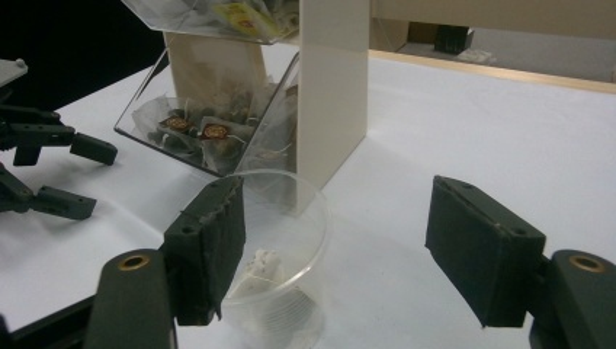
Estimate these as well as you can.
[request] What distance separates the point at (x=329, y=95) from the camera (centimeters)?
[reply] 23.4 centimeters
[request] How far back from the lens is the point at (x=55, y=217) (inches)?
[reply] 11.1 inches
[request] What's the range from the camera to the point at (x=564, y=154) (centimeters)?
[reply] 27.6 centimeters
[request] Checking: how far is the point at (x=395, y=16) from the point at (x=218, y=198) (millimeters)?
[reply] 1681 millimeters
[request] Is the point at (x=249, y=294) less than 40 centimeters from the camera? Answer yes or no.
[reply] yes
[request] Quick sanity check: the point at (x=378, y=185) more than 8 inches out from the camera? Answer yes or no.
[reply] yes
